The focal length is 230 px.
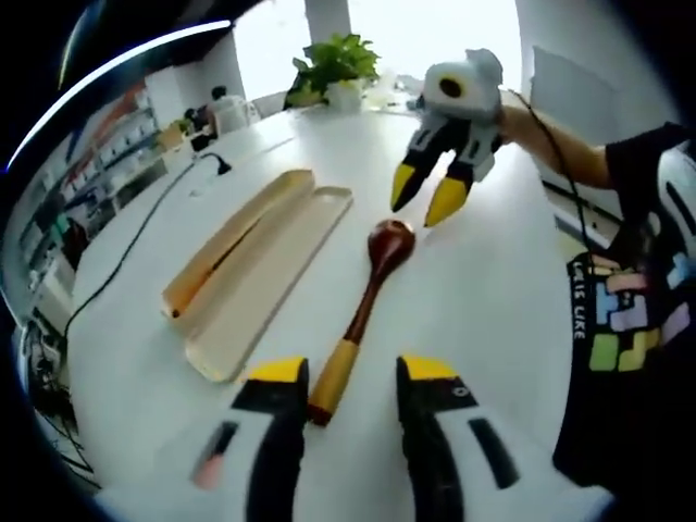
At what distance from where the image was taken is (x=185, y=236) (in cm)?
25.9

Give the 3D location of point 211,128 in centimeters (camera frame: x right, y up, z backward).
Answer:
(-182.8, 164.9, -213.4)

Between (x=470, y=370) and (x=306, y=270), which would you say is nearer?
(x=470, y=370)

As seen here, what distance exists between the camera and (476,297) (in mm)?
148

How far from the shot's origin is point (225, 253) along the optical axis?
0.209 m

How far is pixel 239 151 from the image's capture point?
0.540m

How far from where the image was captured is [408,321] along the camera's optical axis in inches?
5.67

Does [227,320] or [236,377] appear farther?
[227,320]

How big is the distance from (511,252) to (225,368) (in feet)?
0.829

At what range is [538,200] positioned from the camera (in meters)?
0.228

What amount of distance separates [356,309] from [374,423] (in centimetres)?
7.9

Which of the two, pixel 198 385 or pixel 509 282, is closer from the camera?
pixel 198 385

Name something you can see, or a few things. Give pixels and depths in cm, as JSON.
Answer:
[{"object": "wooden spoon", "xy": [364, 305], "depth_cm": 15.1}, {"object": "white table", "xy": [479, 294], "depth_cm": 15.0}, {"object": "cutlery case", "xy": [260, 277], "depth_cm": 18.6}]

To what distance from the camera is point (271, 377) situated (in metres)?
0.087

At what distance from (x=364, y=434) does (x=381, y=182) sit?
0.887 feet

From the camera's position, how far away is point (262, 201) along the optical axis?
258mm

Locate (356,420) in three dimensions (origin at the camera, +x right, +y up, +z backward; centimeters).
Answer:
(0.1, -9.0, -10.3)

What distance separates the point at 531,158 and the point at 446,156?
8.88 inches
